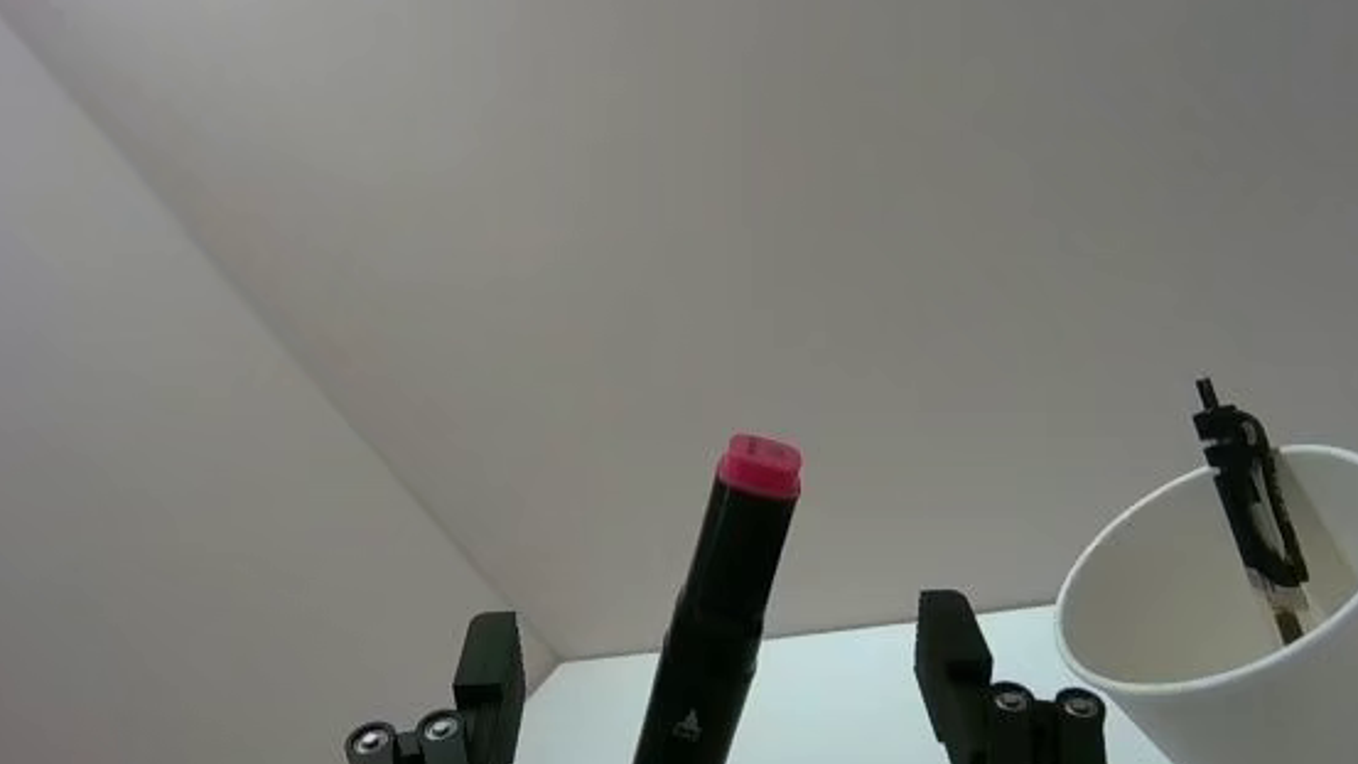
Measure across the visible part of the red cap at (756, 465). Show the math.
True span ≈ 1.2 cm
Opposite edges: (723, 457), (799, 476)
Span in the image = √((799 - 723)² + (476 - 457)²) = 78 px
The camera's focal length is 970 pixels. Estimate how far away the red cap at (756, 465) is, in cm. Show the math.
Depth = focal length × true span / span in the image = 970 × 1.2 / 78 = 14.9 cm
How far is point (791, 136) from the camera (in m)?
0.409
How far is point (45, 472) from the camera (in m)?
0.701
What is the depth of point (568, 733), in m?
0.750
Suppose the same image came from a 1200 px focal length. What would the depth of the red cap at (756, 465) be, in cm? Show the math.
Depth = focal length × true span / span in the image = 1200 × 1.2 / 78 = 18.5 cm
